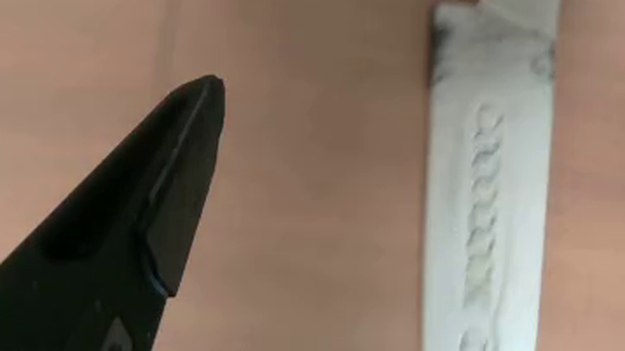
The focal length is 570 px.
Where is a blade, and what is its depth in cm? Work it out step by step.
Location: (493, 56)
Edge pixels: (426, 204), (544, 209)
Size in the image = √((544 − 426)² + (209 − 204)²) = 118 px
Physical size ≈ 4.5 cm
Depth = focal length × physical size ÷ size in the image = 570 × 4.5 ÷ 118 = 21.7 cm
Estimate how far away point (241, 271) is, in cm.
21.9
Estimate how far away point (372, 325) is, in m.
0.219
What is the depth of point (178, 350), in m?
0.216
